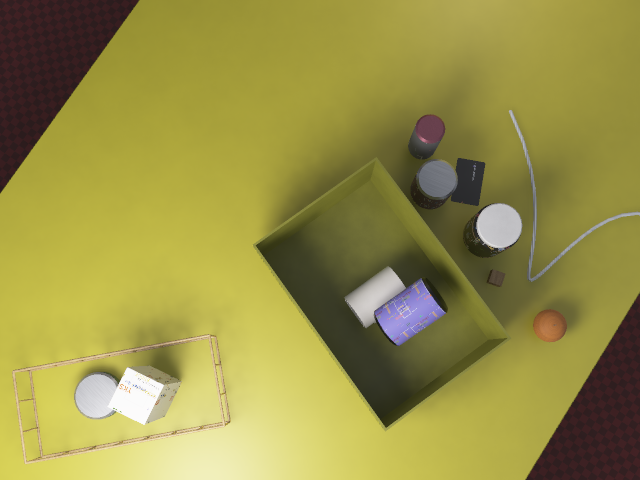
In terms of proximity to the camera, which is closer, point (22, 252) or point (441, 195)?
point (441, 195)

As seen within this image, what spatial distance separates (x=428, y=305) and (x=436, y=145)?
302 mm

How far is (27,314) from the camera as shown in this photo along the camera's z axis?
5.239 feet

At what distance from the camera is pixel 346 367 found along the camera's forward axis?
1.58 meters

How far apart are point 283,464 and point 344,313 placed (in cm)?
29.7

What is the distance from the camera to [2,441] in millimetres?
1566

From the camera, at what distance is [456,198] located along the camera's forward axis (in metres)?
1.62

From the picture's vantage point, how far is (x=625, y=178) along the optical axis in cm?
163.0

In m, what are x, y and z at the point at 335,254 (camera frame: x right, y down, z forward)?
(0.029, 0.027, 1.608)

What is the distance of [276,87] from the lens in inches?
65.14

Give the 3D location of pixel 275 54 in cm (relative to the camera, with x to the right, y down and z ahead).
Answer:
(-8.7, -36.1, 166.3)

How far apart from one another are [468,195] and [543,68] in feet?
0.96

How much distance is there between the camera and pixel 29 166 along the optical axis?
5.362 ft

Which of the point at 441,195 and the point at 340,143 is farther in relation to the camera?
the point at 340,143

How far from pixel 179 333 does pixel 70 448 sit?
0.29 m

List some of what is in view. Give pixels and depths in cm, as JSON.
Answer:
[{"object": "can", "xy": [426, 136], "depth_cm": 150.4}]

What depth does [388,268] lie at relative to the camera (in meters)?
1.53
